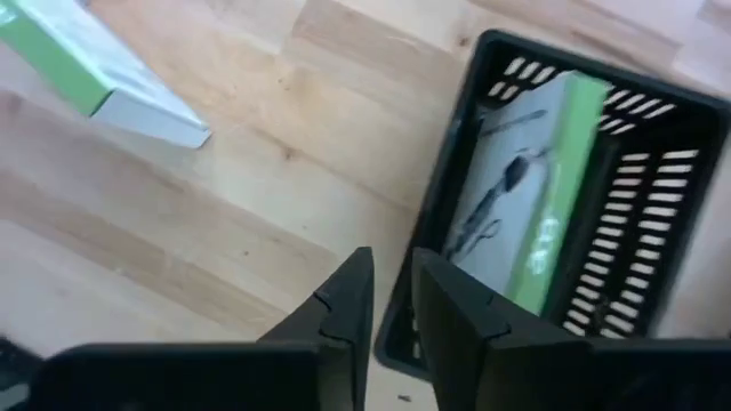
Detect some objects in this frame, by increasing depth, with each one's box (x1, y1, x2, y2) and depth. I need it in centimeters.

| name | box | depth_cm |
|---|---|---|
| green and white box | [443, 72, 608, 314] | 13.9 |
| green and white box | [0, 0, 210, 147] | 14.1 |
| black plastic basket | [376, 31, 729, 379] | 18.2 |

